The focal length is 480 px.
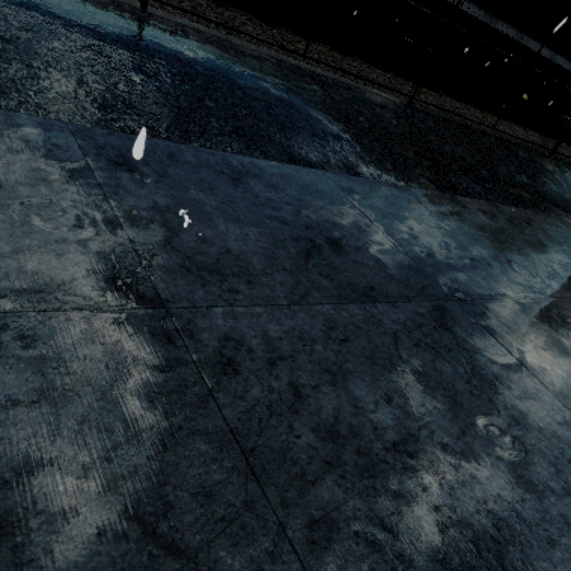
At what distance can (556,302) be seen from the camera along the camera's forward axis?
270 centimetres

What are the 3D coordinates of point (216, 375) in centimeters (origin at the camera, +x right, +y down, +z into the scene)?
(-18, 24, 123)

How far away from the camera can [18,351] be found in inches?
42.2

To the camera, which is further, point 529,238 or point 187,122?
point 187,122

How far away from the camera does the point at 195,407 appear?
43.8 inches

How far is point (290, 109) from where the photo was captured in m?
4.86

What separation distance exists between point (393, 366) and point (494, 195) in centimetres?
604

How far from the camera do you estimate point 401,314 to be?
6.20ft

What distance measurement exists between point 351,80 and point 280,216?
5.95 m

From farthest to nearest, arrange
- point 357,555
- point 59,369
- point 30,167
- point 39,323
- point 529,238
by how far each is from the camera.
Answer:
point 529,238 → point 30,167 → point 39,323 → point 59,369 → point 357,555

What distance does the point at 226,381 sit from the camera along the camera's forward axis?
4.01 feet

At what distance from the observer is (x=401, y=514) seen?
1054 millimetres

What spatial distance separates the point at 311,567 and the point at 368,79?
7.55m

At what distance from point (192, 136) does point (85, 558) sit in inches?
139

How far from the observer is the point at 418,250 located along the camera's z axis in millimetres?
2534

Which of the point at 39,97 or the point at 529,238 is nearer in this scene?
the point at 39,97

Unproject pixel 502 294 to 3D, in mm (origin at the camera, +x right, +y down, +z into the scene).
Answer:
(1118, 61, 2476)

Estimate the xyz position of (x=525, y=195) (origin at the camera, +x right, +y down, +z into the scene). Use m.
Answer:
(3.73, -1.34, 7.72)

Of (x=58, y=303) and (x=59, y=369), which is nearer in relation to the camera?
(x=59, y=369)

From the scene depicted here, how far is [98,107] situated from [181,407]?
306 centimetres

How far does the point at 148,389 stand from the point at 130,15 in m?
5.27

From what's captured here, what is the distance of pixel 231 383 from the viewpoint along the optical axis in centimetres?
122

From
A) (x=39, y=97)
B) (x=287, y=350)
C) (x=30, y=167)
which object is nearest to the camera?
(x=287, y=350)
